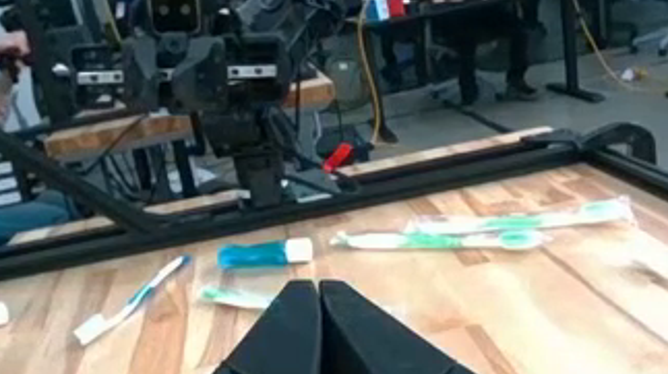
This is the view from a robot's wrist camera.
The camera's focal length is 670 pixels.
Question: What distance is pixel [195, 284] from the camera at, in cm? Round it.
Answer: 64

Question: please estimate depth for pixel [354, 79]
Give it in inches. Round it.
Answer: 173

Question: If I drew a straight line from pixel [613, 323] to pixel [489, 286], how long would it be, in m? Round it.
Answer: 0.10

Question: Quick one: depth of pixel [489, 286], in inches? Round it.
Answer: 21

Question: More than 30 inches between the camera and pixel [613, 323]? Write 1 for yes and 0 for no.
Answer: 0

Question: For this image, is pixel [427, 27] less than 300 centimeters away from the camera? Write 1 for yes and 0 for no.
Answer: 0

